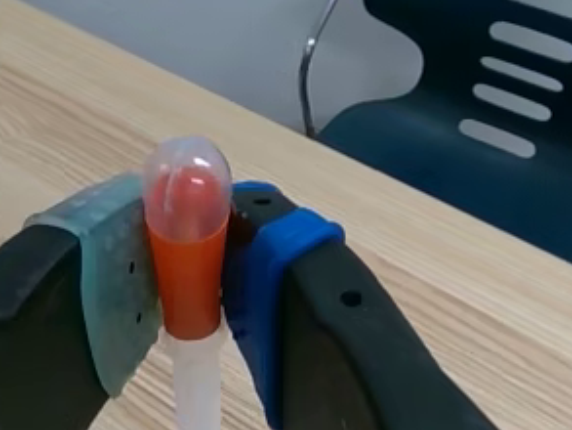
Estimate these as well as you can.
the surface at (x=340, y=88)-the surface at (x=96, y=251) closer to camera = the surface at (x=96, y=251)
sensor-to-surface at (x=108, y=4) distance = 108 centimeters
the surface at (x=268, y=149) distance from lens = 49 centimeters
